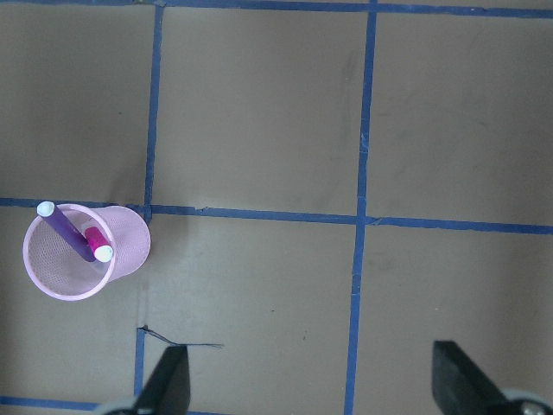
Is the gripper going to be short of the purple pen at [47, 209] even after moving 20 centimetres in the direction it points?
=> No
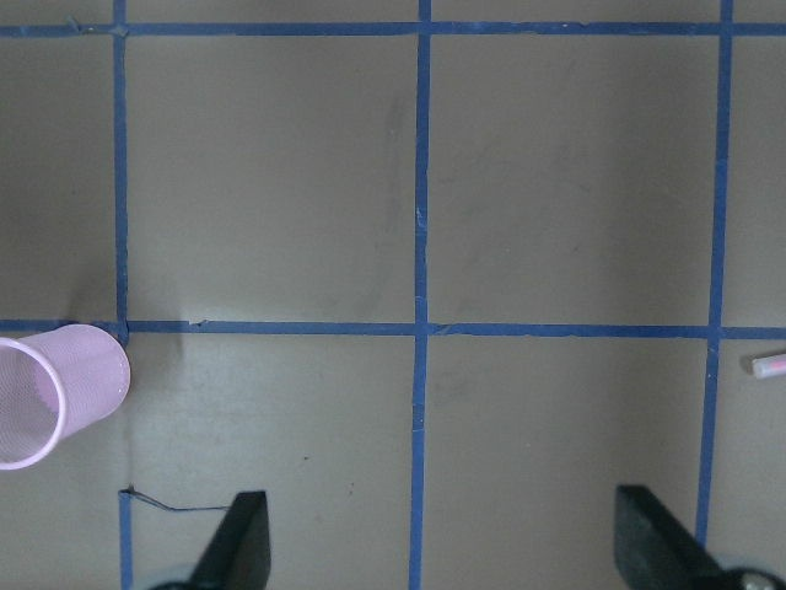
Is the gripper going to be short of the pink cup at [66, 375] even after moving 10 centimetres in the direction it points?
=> Yes
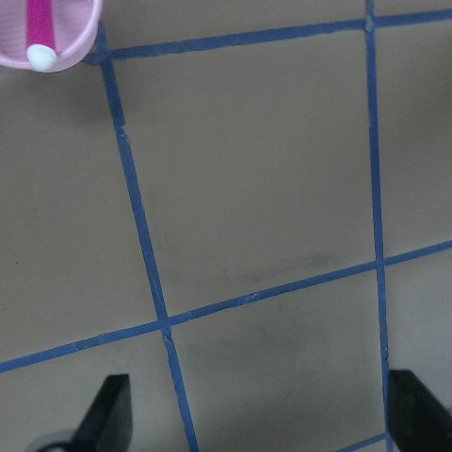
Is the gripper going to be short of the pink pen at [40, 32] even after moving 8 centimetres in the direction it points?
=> Yes
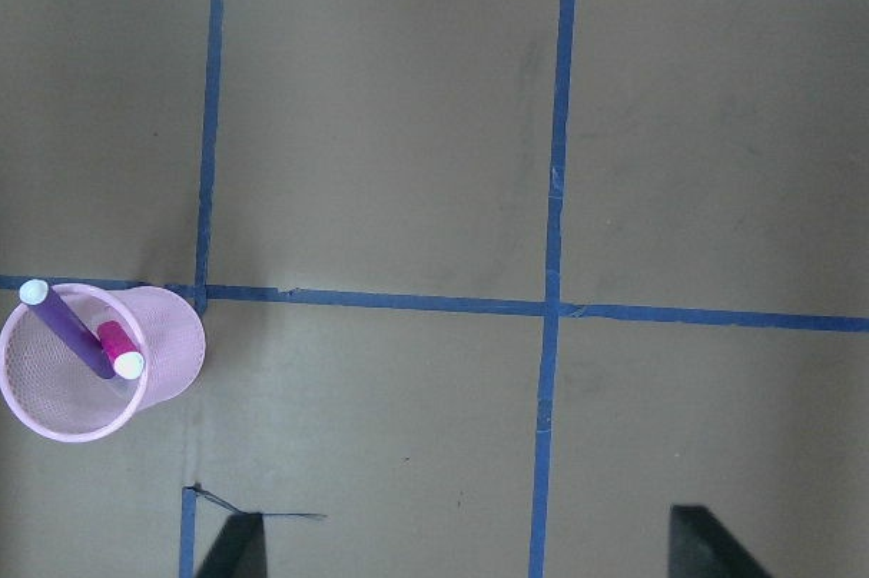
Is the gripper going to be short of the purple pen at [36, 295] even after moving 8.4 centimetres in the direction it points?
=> Yes
